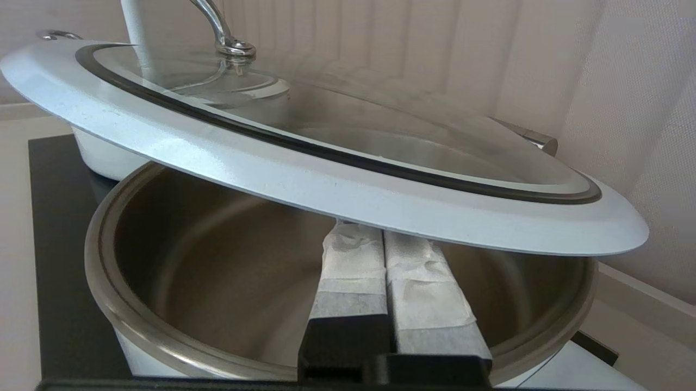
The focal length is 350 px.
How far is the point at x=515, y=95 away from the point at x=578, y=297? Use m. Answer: Around 0.264 m, point to point.
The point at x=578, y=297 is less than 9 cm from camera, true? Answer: No
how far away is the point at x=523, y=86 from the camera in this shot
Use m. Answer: Maybe 0.368 m.
